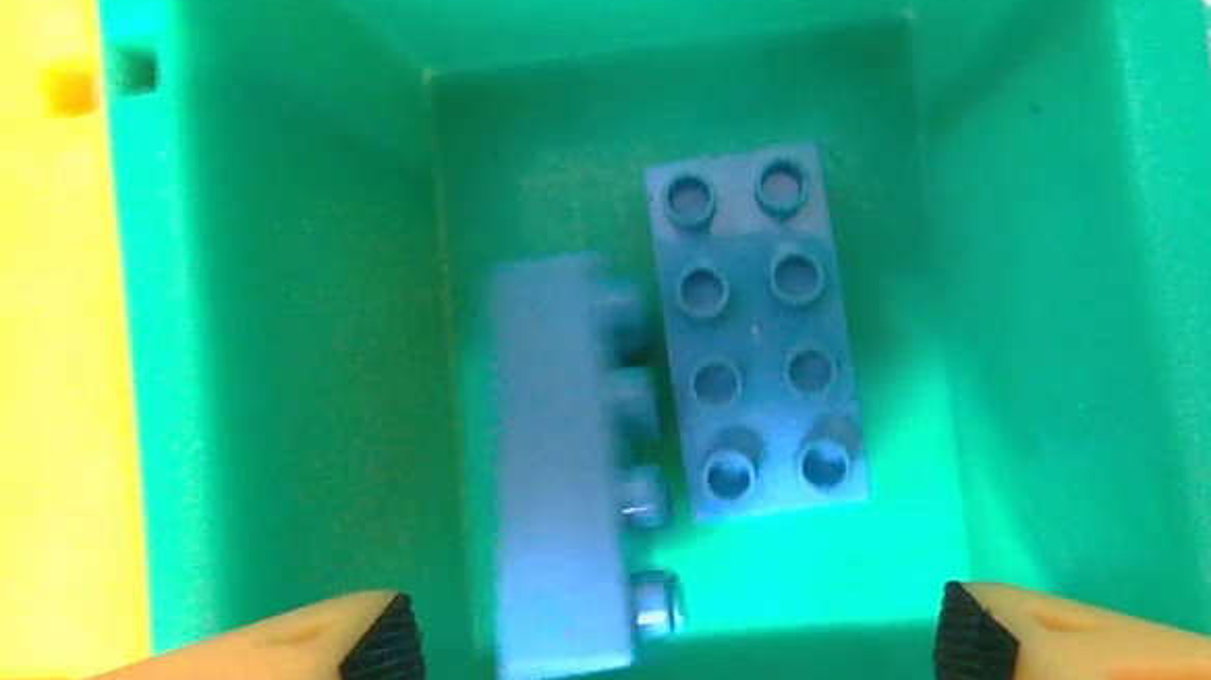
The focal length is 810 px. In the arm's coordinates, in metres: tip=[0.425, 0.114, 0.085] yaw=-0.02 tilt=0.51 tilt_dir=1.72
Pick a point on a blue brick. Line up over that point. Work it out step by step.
Blue brick: at (757, 334)
Where the gripper would land: (707, 523)
Gap right in the image ≈ 0.010 m
Gap up in the image ≈ 0.035 m
Image right, in the arm's axes = (cos(yaw), sin(yaw)) = (cos(-0.02), sin(-0.02)) = (1.000, -0.020)
Image up, in the arm's axes = (-sin(yaw), cos(yaw)) = (0.020, 1.000)
Move = gap right * image right + gap up * image up = 0.010 * (1.000, -0.020) + 0.035 * (0.020, 1.000) = (0.011, 0.035) m
Goal = tip + move = (0.425, 0.114) + (0.011, 0.035) = (0.436, 0.149) m
Distance to move = sqrt(0.011^2 + 0.035^2) = 0.037 m
Lined up before moving (within 0.02 m)? 0.037 >= 0.02, so no
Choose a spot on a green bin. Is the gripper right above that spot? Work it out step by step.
Green bin: at (1037, 235)
Where the gripper would land: (707, 523)
Gap right in the image ≈ 0.048 m
Gap up in the image ≈ 0.047 m
Image right, in the arm's axes = (cos(yaw), sin(yaw)) = (cos(-0.02), sin(-0.02)) = (1.000, -0.020)
Image up, in the arm's axes = (-sin(yaw), cos(yaw)) = (0.020, 1.000)
Move = gap right * image right + gap up * image up = 0.048 * (1.000, -0.020) + 0.047 * (0.020, 1.000) = (0.049, 0.046) m
Goal = tip + move = (0.425, 0.114) + (0.049, 0.046) = (0.474, 0.160) m
Distance to move = sqrt(0.049^2 + 0.046^2) = 0.067 m
Lined up (within 0.02 m)? 0.067 >= 0.02, so no
